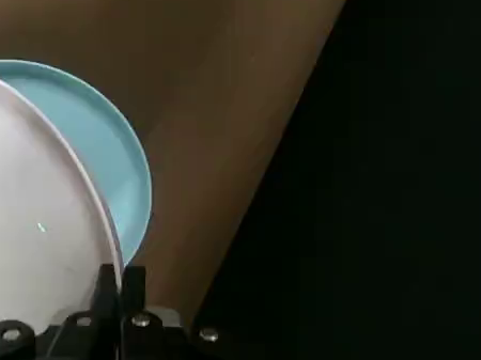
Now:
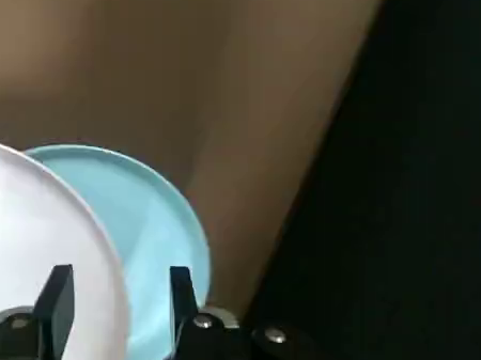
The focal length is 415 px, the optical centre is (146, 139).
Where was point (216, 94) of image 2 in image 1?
[180, 36]
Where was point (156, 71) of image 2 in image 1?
[114, 2]
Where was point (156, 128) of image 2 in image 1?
[115, 65]
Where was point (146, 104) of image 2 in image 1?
[104, 37]
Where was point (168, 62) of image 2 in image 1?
out of view
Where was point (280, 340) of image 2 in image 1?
on the gripper
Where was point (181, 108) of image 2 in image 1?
[141, 46]
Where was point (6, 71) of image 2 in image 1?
out of view
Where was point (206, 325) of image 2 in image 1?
on the gripper
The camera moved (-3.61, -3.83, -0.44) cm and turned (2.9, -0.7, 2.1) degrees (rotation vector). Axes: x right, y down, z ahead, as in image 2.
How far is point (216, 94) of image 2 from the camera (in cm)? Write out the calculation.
In image 1: (180, 36)
Lens distortion: small
With the camera's turn undone = (180, 36) rotated by (-2.9, 0.7, -2.1) degrees = (181, 57)
Shift in y = 57 - 94 = -37 px
Pixels from centre = 57 - 139 = -82 px
Depth = (focal length · move down - pixels from centre · move ahead) / shift = (415 · (-3.83) - (-82) · (-0.44)) / (-37) = (-1589.45 - 36.08) / (-37) = -1625.53 / (-37) = 43.9 cm
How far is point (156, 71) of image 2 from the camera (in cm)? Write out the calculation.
In image 1: (114, 2)
Lens distortion: small
With the camera's turn undone = (114, 2) rotated by (-2.9, 0.7, -2.1) degrees = (115, 26)
Shift in y = 26 - 71 = -45 px
Pixels from centre = 26 - 139 = -113 px
Depth = (focal length · move down - pixels from centre · move ahead) / shift = (415 · (-3.83) - (-113) · (-0.44)) / (-45) = (-1589.45 - 49.72) / (-45) = -1639.17 / (-45) = 36.4 cm
